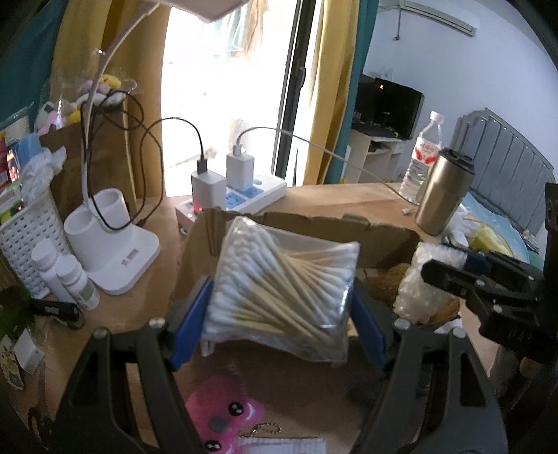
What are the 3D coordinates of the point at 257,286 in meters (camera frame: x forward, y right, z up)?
(0.101, -0.010, -0.030)

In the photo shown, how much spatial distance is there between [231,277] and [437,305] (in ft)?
0.497

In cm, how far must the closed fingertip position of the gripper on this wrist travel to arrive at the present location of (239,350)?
9.2

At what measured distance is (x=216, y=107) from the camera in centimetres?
142.2

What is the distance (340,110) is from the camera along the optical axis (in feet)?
2.866

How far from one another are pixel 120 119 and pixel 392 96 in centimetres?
188.8

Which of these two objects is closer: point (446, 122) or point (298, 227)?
point (298, 227)

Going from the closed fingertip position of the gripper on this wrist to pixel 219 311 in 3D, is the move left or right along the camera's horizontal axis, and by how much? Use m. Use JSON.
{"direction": "left", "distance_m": 0.027}

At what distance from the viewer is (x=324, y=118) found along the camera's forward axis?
0.831 m

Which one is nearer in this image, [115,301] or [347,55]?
[115,301]

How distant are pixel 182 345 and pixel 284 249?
2.78 inches

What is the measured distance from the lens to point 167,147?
167.2 cm

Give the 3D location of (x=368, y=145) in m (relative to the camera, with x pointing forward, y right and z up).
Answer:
(1.089, 0.525, 0.462)

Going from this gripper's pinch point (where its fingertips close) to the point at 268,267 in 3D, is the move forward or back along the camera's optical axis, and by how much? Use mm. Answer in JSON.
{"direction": "back", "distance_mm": 24}

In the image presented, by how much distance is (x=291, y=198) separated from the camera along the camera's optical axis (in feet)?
1.260

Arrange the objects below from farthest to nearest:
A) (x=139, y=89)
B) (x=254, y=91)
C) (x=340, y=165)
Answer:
1. (x=254, y=91)
2. (x=340, y=165)
3. (x=139, y=89)

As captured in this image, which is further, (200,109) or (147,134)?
(200,109)

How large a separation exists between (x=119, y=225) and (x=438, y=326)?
13.86 inches

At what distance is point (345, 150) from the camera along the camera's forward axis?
1.080 meters

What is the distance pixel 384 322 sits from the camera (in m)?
0.073

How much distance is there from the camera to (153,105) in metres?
0.298

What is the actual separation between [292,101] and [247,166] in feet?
3.061

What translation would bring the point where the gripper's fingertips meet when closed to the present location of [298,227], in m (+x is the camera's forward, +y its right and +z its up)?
(0.093, 0.022, 0.032)

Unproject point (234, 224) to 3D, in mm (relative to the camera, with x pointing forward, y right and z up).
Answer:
(124, -25, 1)

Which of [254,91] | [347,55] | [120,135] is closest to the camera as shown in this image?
[120,135]

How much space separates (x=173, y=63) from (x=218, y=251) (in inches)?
69.57

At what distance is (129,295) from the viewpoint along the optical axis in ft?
0.605
